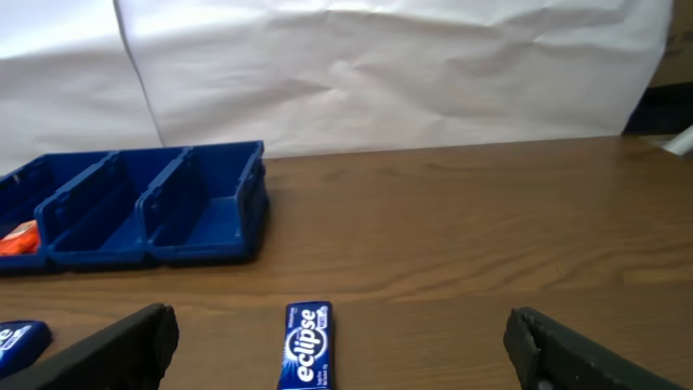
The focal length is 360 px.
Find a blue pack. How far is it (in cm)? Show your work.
Pixel: (309, 336)
Endpoints: (284, 345), (332, 345)
Apparent span = 332 - 284 = 48 px
Physical span ≈ 3.6 cm
Distance = focal length · physical span / apparent span = 360 · 3.6 / 48 = 27.0 cm
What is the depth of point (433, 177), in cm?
53.3
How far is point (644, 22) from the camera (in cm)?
53.1
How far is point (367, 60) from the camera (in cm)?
53.8
